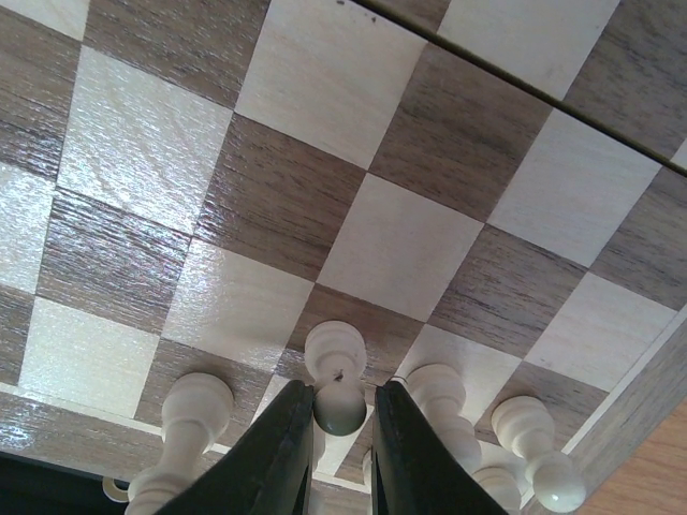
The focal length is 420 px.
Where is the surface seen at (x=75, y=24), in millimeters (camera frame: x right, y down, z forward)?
(-51, -44, 79)

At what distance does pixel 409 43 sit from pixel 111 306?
0.299 ft

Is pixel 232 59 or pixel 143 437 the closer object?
pixel 232 59

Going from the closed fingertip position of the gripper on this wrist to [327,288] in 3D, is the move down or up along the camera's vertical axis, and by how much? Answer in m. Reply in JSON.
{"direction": "up", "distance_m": 0.026}

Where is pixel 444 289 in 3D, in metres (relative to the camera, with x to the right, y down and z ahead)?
(0.025, 0.008, 0.105)

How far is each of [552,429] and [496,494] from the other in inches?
1.11

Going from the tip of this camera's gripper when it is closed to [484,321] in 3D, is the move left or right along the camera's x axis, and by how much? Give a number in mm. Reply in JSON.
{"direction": "right", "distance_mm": 35}

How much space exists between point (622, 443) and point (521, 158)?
9.9 centimetres

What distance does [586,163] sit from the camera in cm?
9.4

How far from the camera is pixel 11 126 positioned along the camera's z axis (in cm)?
8.6

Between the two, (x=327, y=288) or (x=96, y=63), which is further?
(x=327, y=288)

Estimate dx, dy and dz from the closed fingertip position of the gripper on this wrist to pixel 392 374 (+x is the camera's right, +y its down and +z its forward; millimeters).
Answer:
(12, -2, 19)

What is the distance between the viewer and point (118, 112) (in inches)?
3.36

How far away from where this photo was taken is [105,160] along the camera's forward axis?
0.292 ft

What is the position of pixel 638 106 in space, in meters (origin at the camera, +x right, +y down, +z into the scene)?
(0.063, -0.032, 0.089)

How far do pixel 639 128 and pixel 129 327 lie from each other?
128 mm

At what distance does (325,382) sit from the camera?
9.3 centimetres

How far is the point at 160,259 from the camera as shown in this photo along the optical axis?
9.8 cm

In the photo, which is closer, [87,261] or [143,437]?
[87,261]

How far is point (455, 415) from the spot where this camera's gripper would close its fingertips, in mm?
27

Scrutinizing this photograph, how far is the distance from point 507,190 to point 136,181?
0.270ft

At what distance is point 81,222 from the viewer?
94 millimetres

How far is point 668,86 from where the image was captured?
88 mm

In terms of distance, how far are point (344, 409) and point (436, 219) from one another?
0.153ft

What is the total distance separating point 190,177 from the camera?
91 mm
